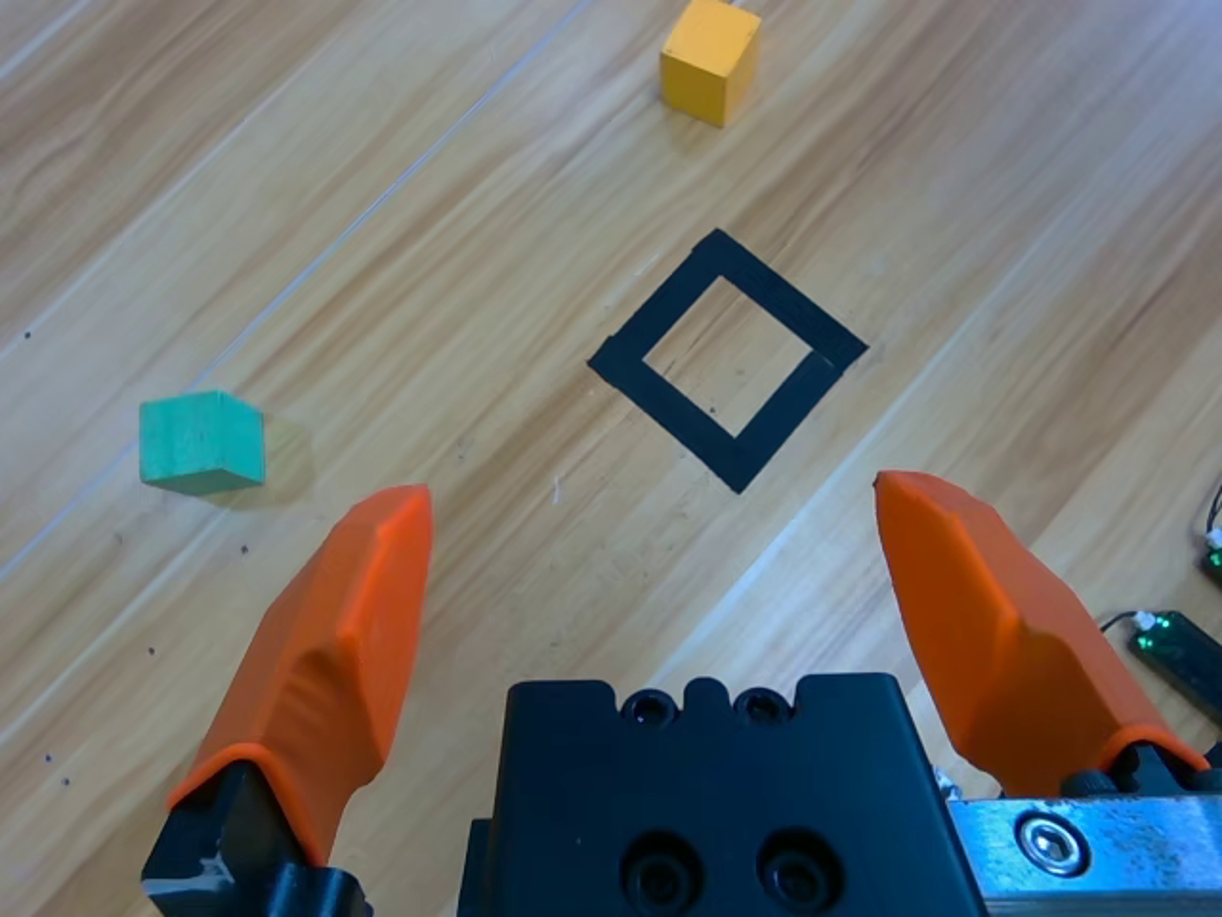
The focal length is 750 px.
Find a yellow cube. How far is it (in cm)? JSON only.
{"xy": [711, 52], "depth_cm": 37.8}
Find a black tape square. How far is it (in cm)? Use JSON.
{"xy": [739, 457], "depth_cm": 37.3}
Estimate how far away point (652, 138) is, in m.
0.415
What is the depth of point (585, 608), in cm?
36.3
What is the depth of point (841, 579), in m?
0.357
